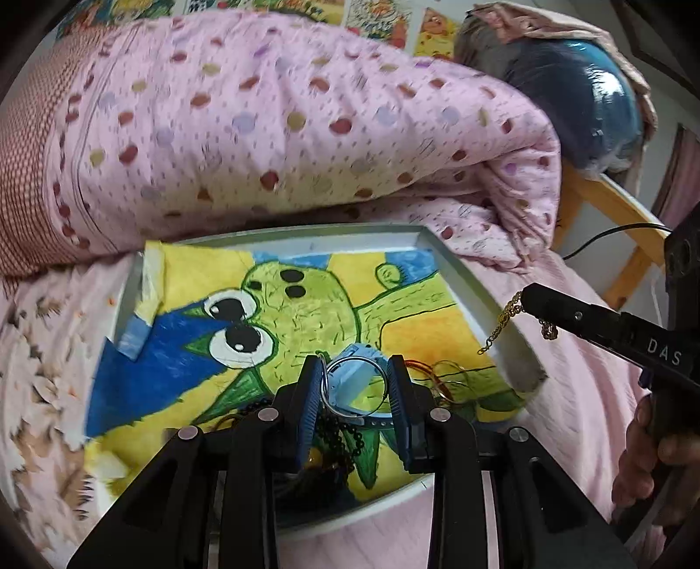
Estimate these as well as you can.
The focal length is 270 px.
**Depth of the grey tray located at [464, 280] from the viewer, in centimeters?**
29.6 centimeters

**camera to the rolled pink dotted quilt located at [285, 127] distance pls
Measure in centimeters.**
18.4 centimeters

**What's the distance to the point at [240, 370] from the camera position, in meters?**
0.190 meters

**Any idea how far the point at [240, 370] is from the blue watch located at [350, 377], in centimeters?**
8.9 centimeters

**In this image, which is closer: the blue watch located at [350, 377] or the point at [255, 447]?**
the point at [255, 447]

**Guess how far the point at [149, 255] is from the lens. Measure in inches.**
7.7 inches

